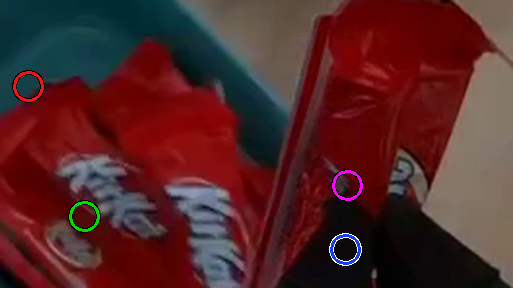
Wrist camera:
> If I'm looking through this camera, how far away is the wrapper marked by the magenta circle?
10.5 centimeters
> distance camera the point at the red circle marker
22.7 centimeters
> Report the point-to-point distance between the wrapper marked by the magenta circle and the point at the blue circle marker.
2.3 centimeters
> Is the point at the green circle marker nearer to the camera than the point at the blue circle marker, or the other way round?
The point at the blue circle marker
